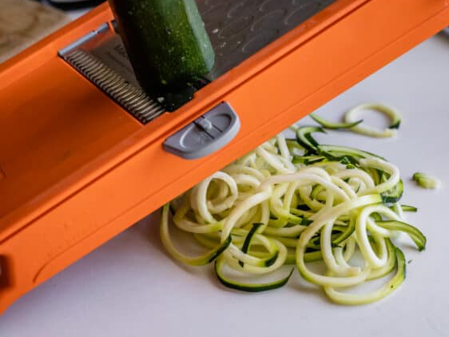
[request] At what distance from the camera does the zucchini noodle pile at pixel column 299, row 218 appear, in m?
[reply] Around 0.650 m.
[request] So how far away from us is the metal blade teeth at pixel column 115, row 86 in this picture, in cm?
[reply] Around 64.8 cm.
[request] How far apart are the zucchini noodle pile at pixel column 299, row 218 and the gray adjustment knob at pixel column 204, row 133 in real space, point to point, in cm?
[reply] Around 8.4 cm.
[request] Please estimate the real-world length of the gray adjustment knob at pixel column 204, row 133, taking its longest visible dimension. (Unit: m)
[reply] Around 0.042 m.
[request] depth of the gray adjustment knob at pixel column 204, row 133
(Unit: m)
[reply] Around 0.605 m.
